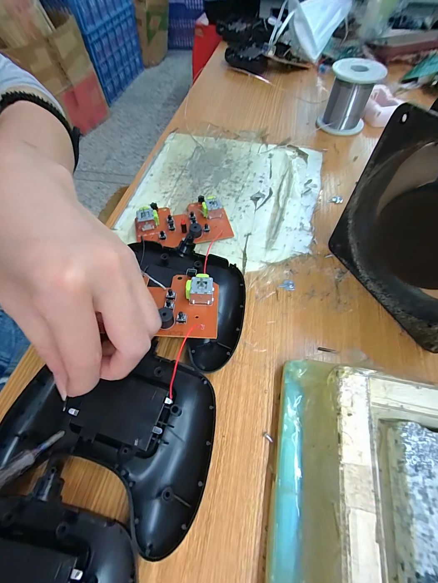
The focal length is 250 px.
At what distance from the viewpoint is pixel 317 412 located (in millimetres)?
144

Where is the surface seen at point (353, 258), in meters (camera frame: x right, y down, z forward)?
(0.117, -0.029, 0.222)

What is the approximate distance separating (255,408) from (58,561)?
0.124 metres

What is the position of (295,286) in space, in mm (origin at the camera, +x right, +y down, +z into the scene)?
(66, -5, 221)

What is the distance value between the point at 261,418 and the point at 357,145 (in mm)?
352

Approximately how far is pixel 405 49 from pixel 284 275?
53.6cm

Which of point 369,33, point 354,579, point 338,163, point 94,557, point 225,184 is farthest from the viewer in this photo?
point 369,33

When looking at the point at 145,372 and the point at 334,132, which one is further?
the point at 334,132

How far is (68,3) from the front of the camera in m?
1.402

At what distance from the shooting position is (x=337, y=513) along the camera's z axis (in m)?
0.112

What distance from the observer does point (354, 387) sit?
13.8 cm

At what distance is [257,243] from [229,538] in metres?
0.211

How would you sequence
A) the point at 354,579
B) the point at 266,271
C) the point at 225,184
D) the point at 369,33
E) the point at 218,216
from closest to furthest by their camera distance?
the point at 354,579
the point at 266,271
the point at 218,216
the point at 225,184
the point at 369,33

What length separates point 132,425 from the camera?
15.5 cm

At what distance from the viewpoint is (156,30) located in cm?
204.3

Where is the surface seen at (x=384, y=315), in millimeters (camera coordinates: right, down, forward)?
(132, 19, 204)

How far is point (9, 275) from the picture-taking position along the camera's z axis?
117 millimetres

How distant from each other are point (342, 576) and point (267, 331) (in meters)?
0.129

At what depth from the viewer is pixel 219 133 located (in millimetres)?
353

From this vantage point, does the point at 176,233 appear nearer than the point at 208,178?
Yes

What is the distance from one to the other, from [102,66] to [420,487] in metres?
2.538

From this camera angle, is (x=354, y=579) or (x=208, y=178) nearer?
(x=354, y=579)

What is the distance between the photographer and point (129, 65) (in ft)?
6.603
